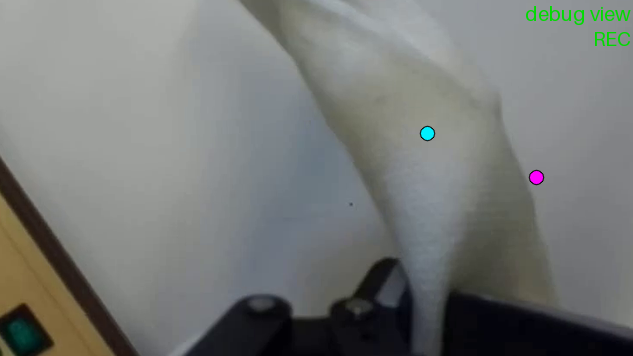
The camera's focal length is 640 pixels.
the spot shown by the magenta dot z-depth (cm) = 30.3
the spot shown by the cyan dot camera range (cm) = 14.4
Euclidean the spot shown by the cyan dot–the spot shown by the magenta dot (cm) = 17.8
